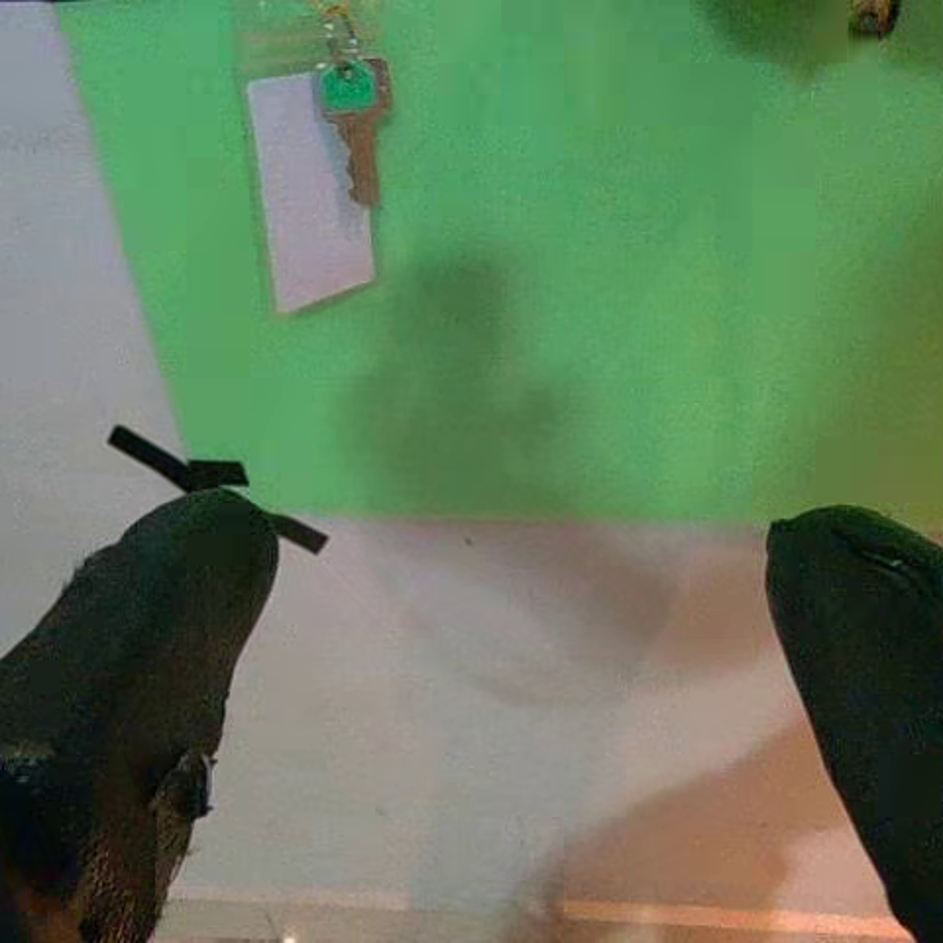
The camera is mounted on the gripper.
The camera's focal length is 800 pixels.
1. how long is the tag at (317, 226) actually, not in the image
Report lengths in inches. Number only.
3.1
